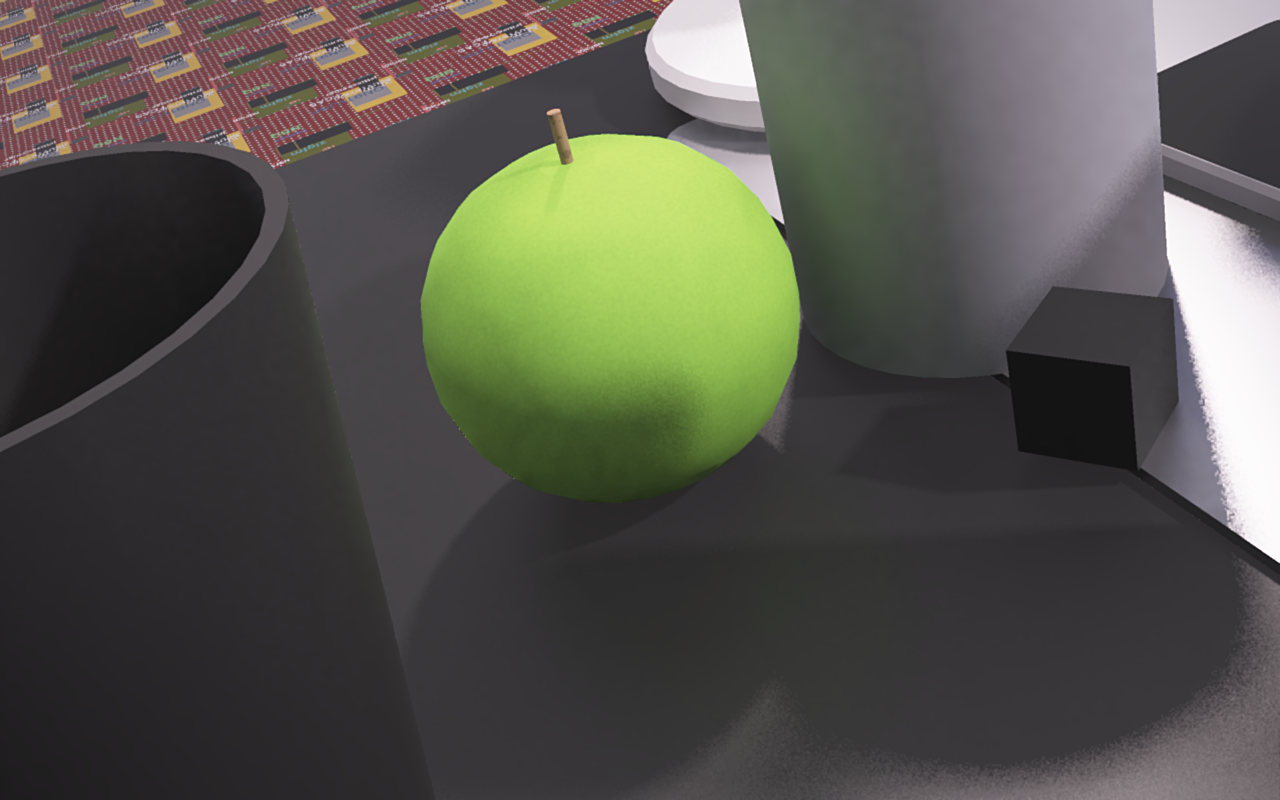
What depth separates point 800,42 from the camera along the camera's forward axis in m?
0.297

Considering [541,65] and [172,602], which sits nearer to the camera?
[172,602]

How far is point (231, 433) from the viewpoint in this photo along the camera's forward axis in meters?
0.179

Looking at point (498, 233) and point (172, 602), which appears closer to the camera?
point (172, 602)

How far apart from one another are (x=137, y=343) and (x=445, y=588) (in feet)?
0.296

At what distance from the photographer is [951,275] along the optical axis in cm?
31.0

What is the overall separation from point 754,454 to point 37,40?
154.06 inches

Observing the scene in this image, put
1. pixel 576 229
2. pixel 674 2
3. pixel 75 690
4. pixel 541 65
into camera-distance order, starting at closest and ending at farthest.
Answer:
pixel 75 690
pixel 576 229
pixel 674 2
pixel 541 65

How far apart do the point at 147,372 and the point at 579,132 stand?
332 millimetres

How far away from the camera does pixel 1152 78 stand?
31.0cm

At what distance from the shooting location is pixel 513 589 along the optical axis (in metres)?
0.304

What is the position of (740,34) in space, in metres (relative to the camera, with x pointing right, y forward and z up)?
(0.030, 0.478, 0.111)

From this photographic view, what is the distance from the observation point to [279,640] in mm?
195

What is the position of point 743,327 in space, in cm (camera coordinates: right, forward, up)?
(1.9, 28.4, 1.3)

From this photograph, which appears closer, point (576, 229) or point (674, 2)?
point (576, 229)

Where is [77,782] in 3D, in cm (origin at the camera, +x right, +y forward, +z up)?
(-6.6, 18.5, -4.5)

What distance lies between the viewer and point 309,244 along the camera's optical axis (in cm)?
46.3

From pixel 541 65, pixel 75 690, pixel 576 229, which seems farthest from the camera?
pixel 541 65

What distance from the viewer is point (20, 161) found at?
3.088 m

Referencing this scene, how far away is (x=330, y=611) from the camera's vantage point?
20.3 cm

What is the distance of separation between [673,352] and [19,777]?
13.4cm

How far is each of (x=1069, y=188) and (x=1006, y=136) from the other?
1.9 cm

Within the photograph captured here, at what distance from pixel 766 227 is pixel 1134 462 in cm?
8.0
